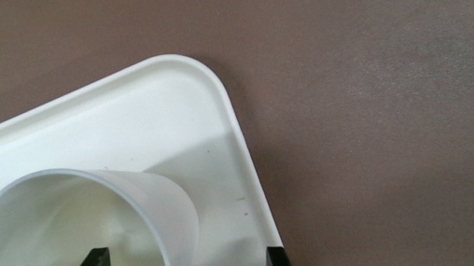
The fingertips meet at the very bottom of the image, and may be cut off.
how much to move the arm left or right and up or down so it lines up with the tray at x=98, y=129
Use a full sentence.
Aligning the claw with the tray at x=98, y=129 in the gripper frame takes 0.053 metres left and 0.054 metres up.
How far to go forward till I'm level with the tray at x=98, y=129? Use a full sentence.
The approach-axis offset between the TCP and the tray at x=98, y=129 is 0.050 metres.
